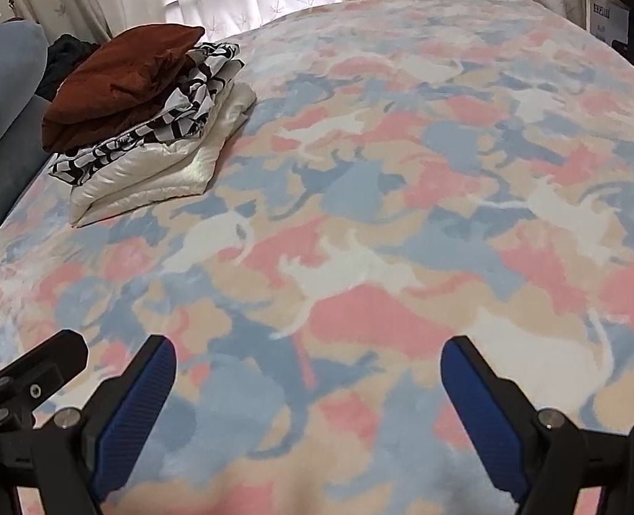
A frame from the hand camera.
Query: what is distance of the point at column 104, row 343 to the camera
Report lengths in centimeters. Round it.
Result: About 34 cm from the camera.
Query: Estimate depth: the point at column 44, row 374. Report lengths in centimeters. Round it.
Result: Its depth is about 9 cm.
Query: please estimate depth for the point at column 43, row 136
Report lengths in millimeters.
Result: Depth: 451 mm.
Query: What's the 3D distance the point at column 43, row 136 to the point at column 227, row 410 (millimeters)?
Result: Roughly 497 mm in a straight line.
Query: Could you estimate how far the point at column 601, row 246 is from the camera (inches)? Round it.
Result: Roughly 11 in from the viewpoint.
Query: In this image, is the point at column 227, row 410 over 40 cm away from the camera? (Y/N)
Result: N
